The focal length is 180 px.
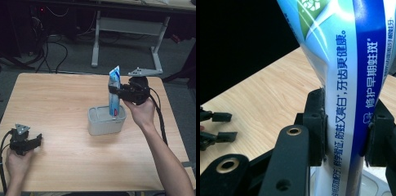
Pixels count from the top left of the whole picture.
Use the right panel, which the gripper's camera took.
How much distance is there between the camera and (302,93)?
47.9 centimetres

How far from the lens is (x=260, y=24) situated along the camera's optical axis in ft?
2.622

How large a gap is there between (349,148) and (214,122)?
0.465 meters

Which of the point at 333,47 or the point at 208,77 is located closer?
the point at 333,47

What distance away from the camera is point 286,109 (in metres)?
0.452

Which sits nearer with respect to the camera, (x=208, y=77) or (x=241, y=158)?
(x=241, y=158)

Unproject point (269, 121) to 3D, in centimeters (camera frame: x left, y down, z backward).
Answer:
(6.5, 5.6, -44.0)

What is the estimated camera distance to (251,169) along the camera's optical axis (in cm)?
6.6

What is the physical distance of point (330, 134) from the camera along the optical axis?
0.081m

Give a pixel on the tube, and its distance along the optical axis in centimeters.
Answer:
[349,82], 6.6 centimeters

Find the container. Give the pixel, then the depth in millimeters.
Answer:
(370, 185), 191 millimeters

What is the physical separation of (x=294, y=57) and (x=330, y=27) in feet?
1.843

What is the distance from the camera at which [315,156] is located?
0.082 meters

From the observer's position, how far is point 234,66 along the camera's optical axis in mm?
845

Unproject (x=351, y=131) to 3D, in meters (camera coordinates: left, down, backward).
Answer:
(-0.024, 0.015, -0.077)

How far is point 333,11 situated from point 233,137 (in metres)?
0.400

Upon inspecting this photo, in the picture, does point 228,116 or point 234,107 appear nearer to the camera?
point 228,116

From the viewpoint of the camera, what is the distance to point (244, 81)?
580 mm

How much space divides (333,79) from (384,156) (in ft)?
0.140
